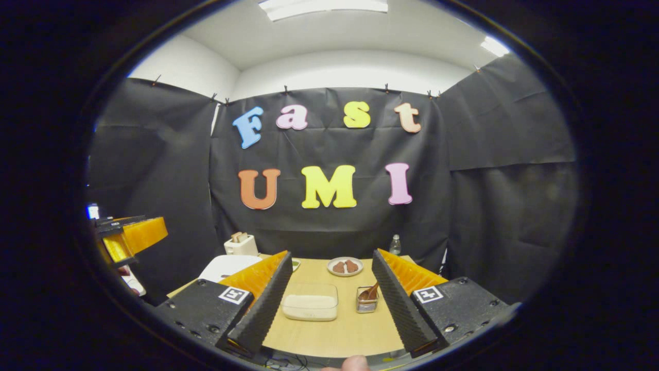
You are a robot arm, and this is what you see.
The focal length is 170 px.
How far back from the lens is the point at (335,246)? In mm, please. Number only.

1027

Give me the range from the camera to the point at (449,242). In mm, please. Number only.

949

How far does the point at (335,246) sit from the point at (429,185)? In mm, please. Number only.

816

What's the depth to the point at (441,205)? In mm, please. Number only.

1006

